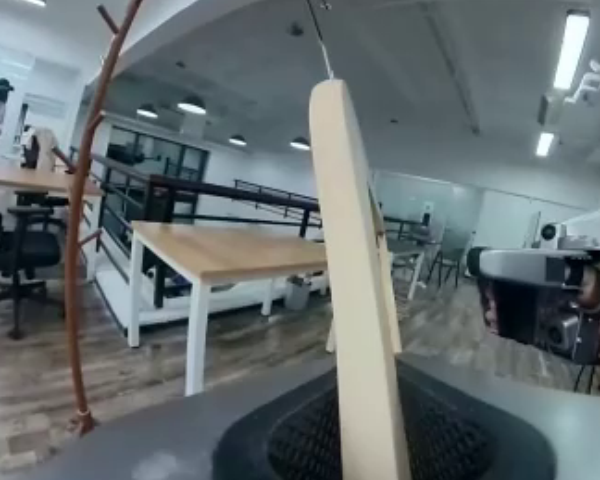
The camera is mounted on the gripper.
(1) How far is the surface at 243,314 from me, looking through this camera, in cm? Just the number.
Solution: 235.5
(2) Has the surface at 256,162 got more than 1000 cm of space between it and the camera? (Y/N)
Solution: N
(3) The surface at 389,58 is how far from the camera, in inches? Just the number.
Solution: 131.3
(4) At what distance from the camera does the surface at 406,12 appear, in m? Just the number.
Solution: 2.295
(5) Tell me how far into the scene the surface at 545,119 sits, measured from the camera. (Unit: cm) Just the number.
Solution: 240.3
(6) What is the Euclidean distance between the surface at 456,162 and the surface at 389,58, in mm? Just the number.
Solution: 2804
